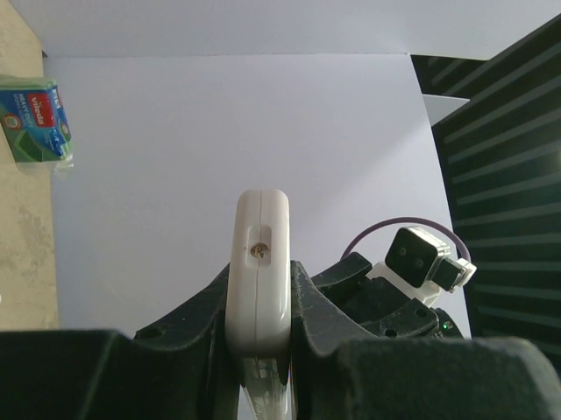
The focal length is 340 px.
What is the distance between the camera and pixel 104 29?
70.5 centimetres

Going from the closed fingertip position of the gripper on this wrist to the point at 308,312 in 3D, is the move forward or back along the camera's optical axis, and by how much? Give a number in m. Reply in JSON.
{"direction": "back", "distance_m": 0.059}

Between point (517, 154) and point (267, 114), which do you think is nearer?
point (267, 114)

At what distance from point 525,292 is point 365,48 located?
193.8 centimetres

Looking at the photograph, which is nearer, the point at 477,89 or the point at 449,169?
the point at 477,89

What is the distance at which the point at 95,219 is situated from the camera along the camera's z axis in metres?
0.724

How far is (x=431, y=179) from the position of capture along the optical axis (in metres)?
0.917

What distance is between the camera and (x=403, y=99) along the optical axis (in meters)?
0.947

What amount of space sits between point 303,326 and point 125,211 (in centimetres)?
75.0

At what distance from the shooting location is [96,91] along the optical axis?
0.773 meters

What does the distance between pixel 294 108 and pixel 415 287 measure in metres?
0.678

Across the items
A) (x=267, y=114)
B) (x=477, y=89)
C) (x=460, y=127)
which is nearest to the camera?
(x=267, y=114)

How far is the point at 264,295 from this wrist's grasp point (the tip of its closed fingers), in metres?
0.060

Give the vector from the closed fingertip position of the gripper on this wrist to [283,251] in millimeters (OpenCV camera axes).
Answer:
(7, -13, -51)

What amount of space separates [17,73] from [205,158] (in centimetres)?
36.9

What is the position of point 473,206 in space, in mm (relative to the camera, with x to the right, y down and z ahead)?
(1287, -40, 2327)

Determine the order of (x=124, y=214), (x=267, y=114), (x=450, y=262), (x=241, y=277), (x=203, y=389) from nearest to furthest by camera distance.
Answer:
(x=203, y=389), (x=241, y=277), (x=450, y=262), (x=124, y=214), (x=267, y=114)

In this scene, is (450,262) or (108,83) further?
(108,83)

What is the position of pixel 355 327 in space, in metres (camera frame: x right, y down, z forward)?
(0.016, 0.027, 0.081)

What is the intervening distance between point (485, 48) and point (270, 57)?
0.638m

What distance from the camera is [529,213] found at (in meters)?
1.992

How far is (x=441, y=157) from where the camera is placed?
252.6 centimetres

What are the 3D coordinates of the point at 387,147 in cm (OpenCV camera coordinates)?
(26.8, -17.4, 90.6)

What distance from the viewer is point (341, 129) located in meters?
0.889

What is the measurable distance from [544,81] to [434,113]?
1163 mm

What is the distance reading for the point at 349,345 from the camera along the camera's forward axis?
0.039 m

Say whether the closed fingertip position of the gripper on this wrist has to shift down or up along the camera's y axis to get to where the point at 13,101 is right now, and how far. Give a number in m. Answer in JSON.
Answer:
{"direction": "up", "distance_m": 0.193}
